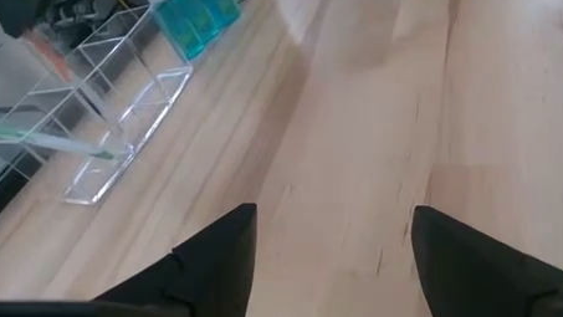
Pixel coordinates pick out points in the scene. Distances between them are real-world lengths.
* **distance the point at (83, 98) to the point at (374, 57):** 24.1 cm
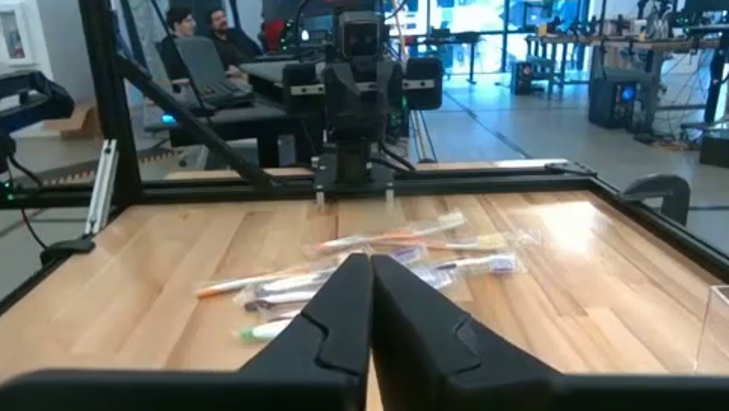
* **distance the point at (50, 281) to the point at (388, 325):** 57.1 cm
